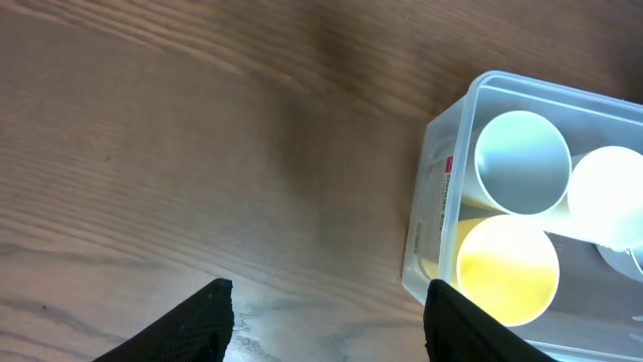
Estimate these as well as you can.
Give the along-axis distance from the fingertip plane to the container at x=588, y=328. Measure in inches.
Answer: about 6.1 inches
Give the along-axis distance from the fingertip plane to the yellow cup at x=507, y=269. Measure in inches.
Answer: about 4.6 inches
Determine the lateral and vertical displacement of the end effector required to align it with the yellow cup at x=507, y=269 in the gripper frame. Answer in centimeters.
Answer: 13.8 centimeters to the right, 9.3 centimeters down
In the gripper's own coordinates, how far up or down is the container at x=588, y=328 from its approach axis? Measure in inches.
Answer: 7.9 inches down
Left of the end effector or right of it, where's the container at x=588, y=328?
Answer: right
